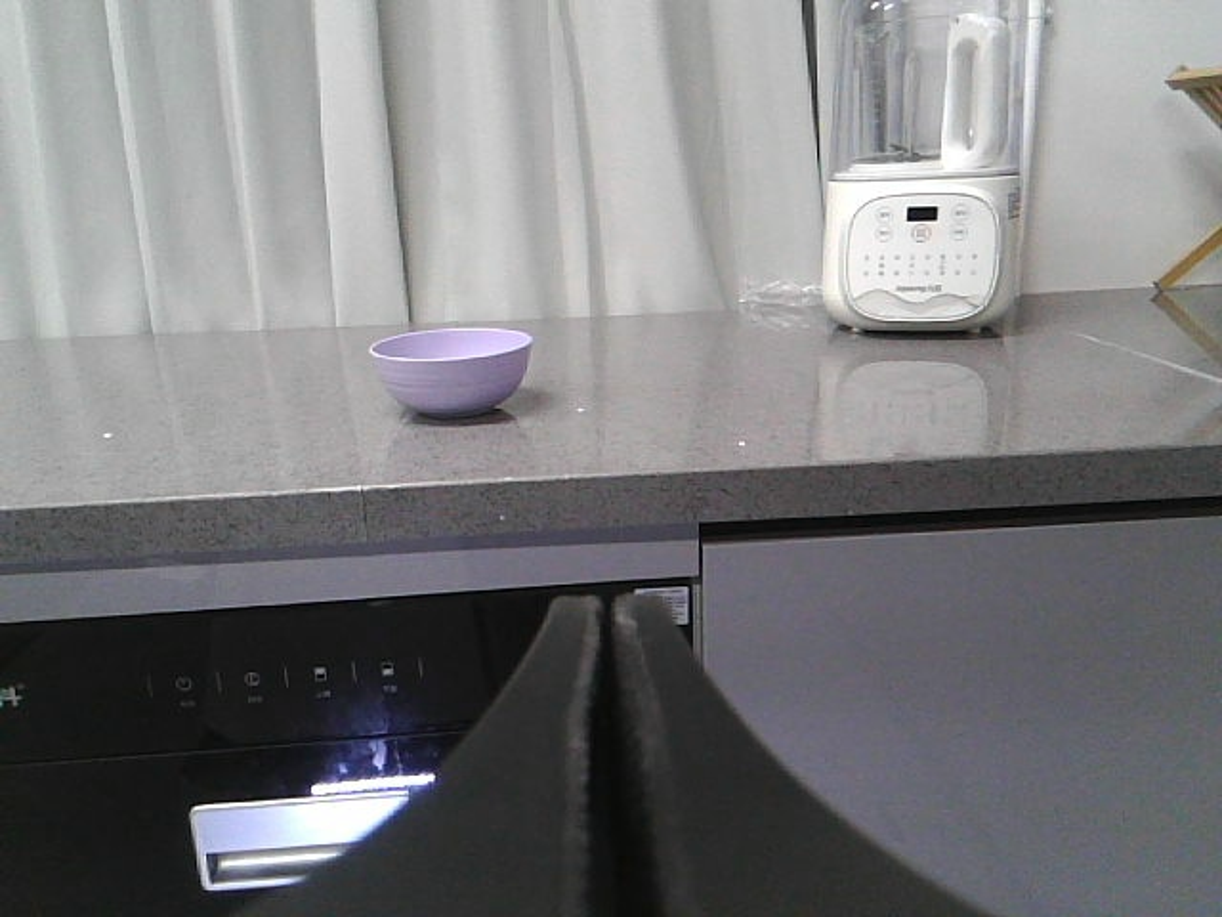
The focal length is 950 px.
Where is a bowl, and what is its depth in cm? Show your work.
Pixel: (453, 369)
Edge pixels: (379, 373), (526, 373)
Size in pixels = 526 − 379 = 147 px
Real size ≈ 11.6 cm
Depth = focal length × real size ÷ size in pixels = 950 × 11.6 ÷ 147 = 75.0 cm
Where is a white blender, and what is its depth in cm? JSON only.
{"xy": [921, 170], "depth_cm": 97.4}
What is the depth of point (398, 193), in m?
1.191
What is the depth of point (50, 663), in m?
0.659
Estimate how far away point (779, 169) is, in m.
1.214
